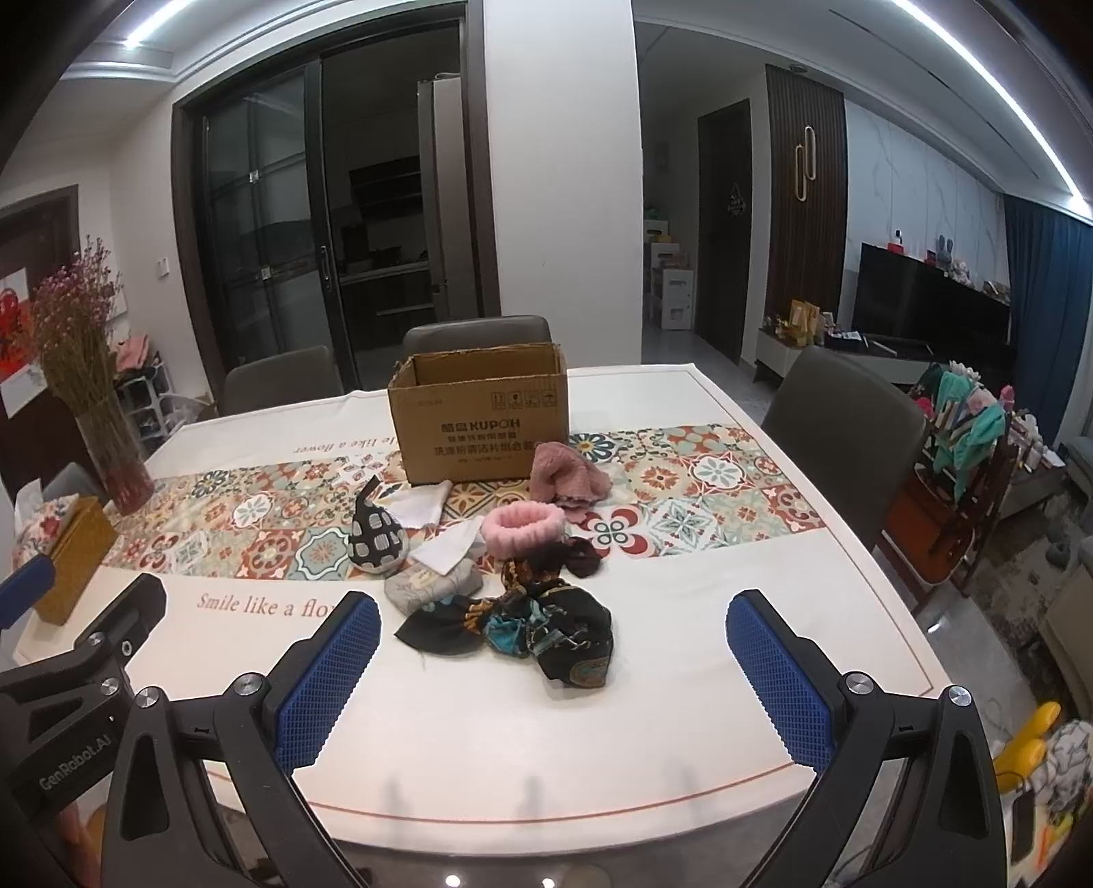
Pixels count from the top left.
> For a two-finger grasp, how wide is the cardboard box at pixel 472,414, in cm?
roughly 23 cm
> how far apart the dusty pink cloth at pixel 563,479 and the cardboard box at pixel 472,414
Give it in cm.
roughly 14 cm
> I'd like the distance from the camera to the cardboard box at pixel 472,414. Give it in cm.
roughly 53 cm
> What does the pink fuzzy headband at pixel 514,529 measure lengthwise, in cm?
roughly 9 cm
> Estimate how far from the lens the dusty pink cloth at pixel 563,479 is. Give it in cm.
roughly 53 cm
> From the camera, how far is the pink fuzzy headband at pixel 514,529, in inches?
roughly 17 in
